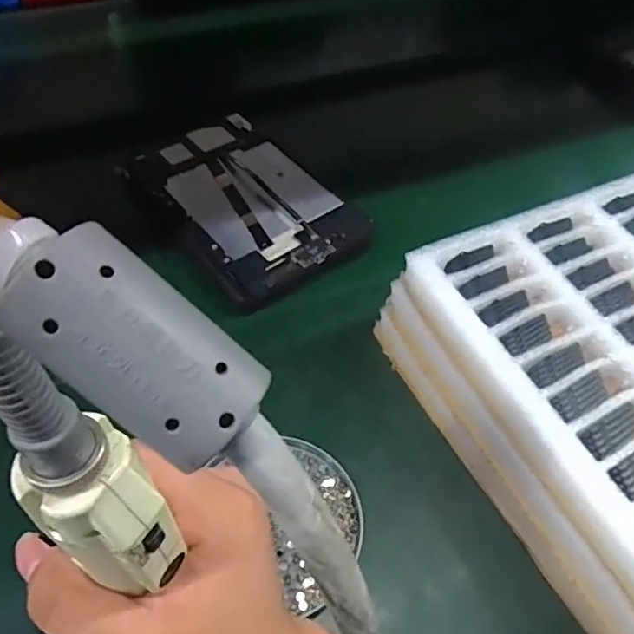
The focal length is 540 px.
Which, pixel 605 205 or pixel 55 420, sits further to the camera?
pixel 605 205

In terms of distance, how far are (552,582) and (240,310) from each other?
0.980 feet

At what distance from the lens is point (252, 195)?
0.540 m

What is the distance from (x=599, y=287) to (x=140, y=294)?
0.380m

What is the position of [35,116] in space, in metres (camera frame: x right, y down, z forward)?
(-0.342, -0.243, 0.658)

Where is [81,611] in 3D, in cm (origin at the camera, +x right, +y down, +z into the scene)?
(-8.0, 10.0, 18.5)

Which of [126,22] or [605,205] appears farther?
[126,22]

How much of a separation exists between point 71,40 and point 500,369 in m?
0.688

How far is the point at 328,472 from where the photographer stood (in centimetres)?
37.5

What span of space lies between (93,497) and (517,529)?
301 mm

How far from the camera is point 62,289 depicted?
2.72 inches

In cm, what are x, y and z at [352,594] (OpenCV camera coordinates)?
(0.6, 4.9, 9.6)

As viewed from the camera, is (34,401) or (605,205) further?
(605,205)

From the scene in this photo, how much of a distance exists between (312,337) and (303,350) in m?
0.016

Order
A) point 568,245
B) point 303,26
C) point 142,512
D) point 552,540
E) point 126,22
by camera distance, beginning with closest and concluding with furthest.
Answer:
point 142,512
point 552,540
point 568,245
point 126,22
point 303,26

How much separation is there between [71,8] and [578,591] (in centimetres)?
82.1

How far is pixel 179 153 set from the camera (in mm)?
584

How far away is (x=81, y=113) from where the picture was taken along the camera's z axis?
0.750 metres

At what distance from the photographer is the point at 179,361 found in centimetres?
7.3

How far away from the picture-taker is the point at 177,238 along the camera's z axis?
0.505 metres

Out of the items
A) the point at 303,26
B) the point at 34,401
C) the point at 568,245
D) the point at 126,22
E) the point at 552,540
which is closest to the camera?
the point at 34,401

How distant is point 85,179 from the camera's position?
2.588ft

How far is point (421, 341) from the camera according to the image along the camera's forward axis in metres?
0.400
